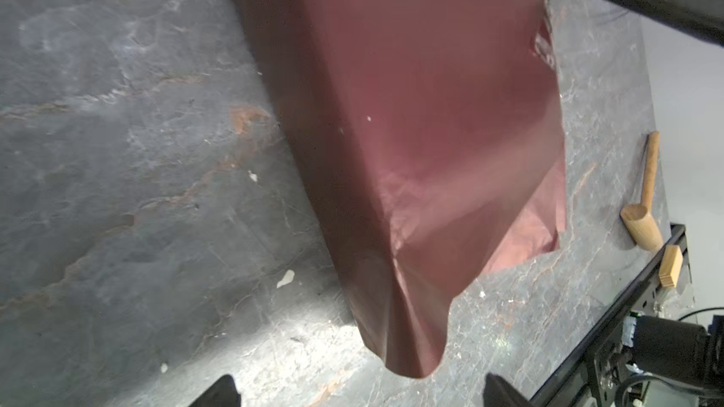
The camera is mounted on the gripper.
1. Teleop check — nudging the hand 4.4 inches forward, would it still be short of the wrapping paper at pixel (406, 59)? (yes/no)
no
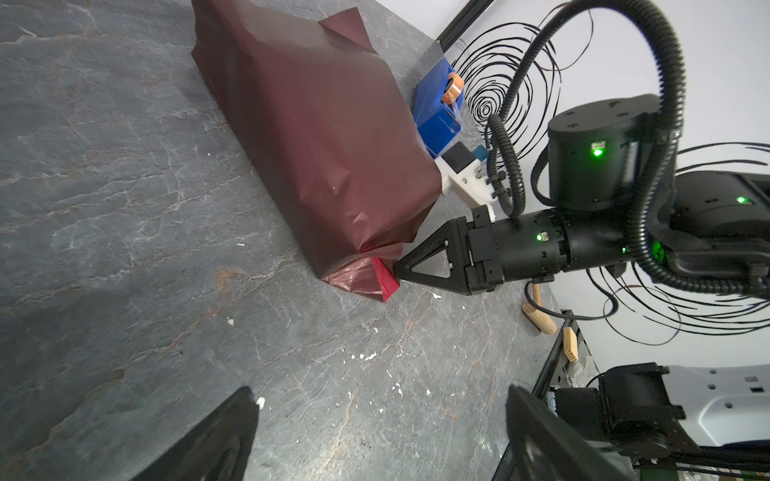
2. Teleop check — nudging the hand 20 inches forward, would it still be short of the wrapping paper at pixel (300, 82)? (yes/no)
no
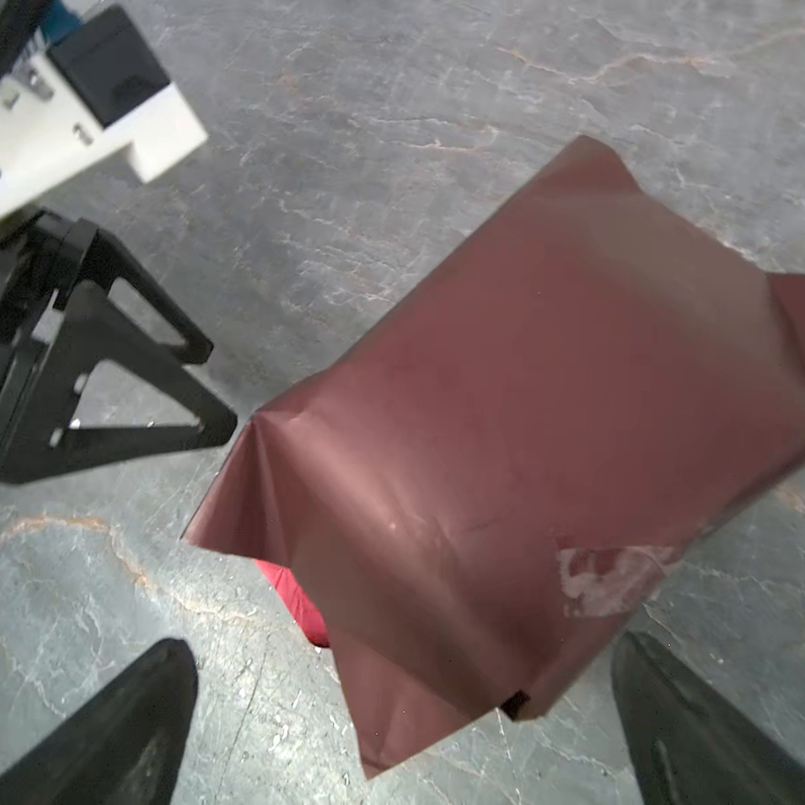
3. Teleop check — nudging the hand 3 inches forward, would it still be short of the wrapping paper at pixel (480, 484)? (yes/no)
no
